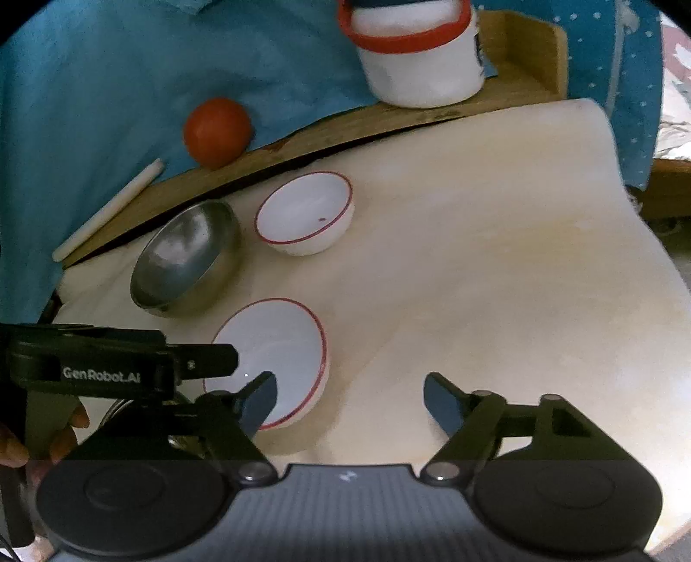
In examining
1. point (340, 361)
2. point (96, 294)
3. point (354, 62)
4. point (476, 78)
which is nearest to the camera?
point (340, 361)

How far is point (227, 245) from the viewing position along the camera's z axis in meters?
0.232

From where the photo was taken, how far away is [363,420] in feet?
0.501

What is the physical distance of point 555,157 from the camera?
0.663ft

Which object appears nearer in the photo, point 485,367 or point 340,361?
point 485,367

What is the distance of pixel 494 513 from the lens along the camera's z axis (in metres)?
0.039

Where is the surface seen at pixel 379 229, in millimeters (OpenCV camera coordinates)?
(23, -51, 236)

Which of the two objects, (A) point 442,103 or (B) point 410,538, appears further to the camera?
(A) point 442,103

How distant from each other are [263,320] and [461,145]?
21.2 centimetres

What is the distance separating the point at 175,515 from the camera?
0.121 ft

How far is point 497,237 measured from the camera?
195mm

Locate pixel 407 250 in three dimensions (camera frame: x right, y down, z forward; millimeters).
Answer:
(40, -32, 215)

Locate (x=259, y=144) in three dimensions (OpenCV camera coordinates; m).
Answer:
(-0.088, -0.148, 0.275)

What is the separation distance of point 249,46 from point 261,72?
33 mm

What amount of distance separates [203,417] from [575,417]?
0.336 ft

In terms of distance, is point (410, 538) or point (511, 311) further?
point (511, 311)

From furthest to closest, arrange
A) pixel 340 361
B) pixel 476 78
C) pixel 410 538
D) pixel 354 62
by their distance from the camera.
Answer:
1. pixel 354 62
2. pixel 476 78
3. pixel 340 361
4. pixel 410 538

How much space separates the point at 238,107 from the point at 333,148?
4.14 inches

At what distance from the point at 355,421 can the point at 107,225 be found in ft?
1.271

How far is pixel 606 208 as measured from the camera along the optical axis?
175 millimetres

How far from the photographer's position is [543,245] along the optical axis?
180 mm

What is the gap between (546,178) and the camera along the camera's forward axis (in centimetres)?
20.4

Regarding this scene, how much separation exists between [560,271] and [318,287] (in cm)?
16.2
